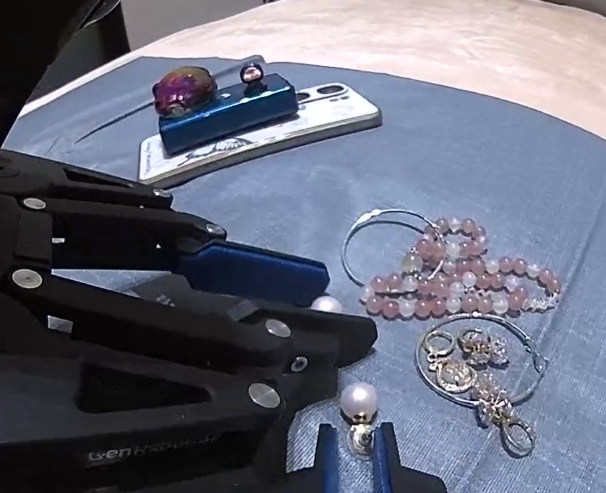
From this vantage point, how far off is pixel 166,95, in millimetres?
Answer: Its depth is about 276 mm.
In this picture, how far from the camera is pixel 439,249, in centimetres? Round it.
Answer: 19 cm from the camera.
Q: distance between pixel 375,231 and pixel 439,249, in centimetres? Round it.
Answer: roughly 3 cm
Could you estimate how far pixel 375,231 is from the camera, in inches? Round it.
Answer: It's about 8 in away.
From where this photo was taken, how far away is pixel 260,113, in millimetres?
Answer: 286 mm from the camera.
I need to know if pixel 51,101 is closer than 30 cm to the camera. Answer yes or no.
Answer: no
